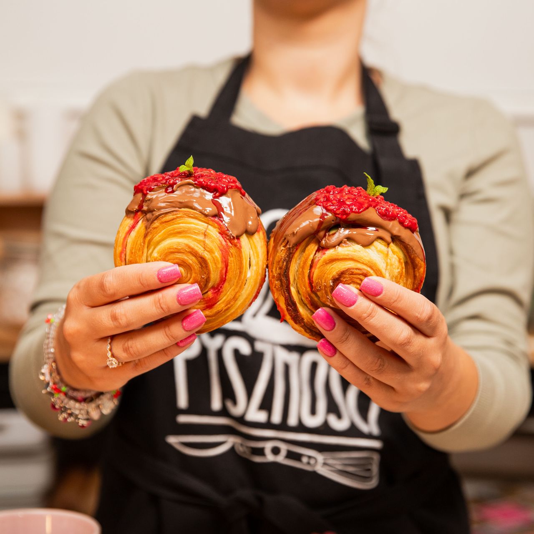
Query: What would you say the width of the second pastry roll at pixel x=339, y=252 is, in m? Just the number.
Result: 0.097
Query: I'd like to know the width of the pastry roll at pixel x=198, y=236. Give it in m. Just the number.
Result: 0.099
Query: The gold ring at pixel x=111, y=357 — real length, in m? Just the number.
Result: 0.019
